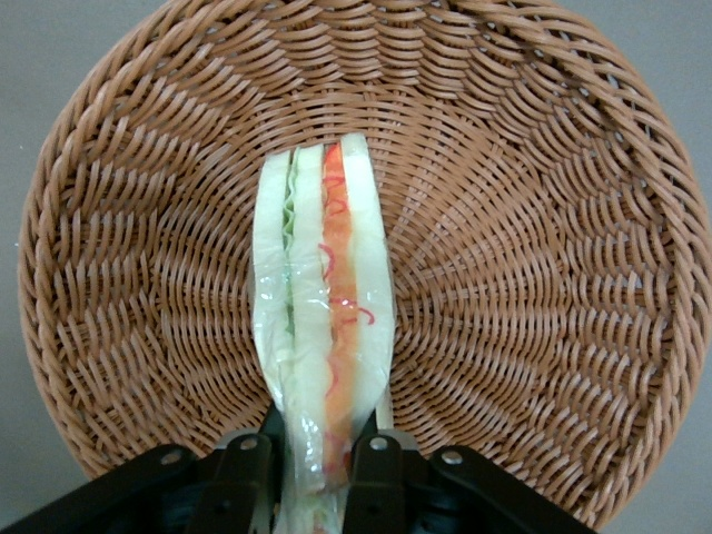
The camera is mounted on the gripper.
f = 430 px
Input: Give the 3D distance separating pixel 18,70 and pixel 533,388.
Output: 31.2 centimetres
Input: Give the 3D distance separating pixel 665,137 and pixel 658,81.
Output: 7.2 centimetres
Input: Give the 3D distance separating pixel 247,345 and pixel 445,359.
Output: 10.5 centimetres
Input: I'd like the distance from the camera to pixel 658,81.
Output: 20.8 centimetres
Input: What's the camera's distance to pixel 665,137?
Output: 15.9 centimetres
